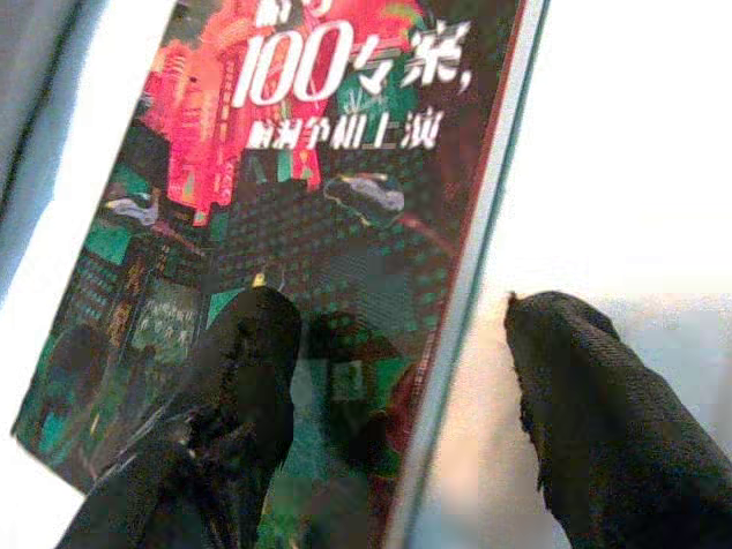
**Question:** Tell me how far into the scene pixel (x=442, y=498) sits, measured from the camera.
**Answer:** Around 9.8 centimetres

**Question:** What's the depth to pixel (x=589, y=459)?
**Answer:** Around 6.6 centimetres

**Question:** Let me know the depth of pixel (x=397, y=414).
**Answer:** Around 10.1 centimetres

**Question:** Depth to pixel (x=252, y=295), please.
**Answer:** Around 9.6 centimetres

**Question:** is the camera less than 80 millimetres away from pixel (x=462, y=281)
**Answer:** No

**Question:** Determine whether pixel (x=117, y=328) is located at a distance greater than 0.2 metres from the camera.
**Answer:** No

